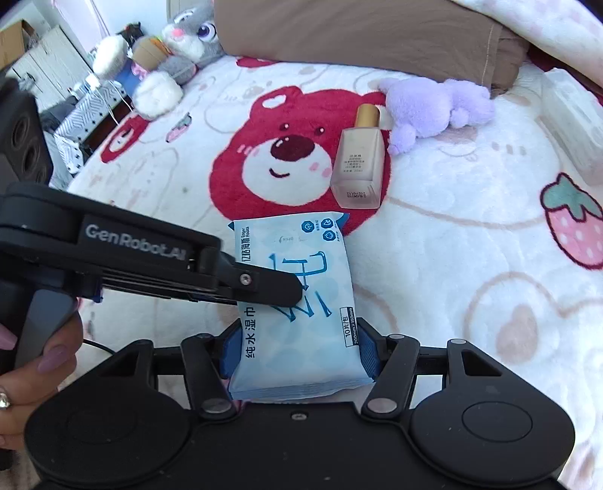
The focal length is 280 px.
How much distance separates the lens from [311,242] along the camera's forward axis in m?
0.152

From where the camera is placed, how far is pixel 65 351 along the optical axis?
8.4 centimetres

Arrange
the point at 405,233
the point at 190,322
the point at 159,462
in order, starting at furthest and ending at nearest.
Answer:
the point at 190,322 > the point at 405,233 > the point at 159,462

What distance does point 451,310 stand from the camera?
147 mm

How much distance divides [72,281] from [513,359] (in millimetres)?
222

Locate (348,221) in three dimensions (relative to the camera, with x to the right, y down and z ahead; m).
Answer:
(0.038, -0.030, 0.210)

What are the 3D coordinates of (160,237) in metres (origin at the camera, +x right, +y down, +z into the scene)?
(-0.044, -0.008, 0.082)

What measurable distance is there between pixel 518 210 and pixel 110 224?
227mm

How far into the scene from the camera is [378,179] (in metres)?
0.203

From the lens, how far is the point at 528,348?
0.371 feet

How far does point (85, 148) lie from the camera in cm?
94.1

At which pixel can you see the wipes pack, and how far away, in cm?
(308, 348), 12.3 cm

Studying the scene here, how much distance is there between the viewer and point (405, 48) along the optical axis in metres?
0.231

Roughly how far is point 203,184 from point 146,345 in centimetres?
26.6

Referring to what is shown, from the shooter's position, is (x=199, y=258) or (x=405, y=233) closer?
(x=199, y=258)

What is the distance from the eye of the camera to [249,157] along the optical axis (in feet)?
0.980

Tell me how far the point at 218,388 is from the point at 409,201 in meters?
0.183

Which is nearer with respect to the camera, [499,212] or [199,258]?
[199,258]
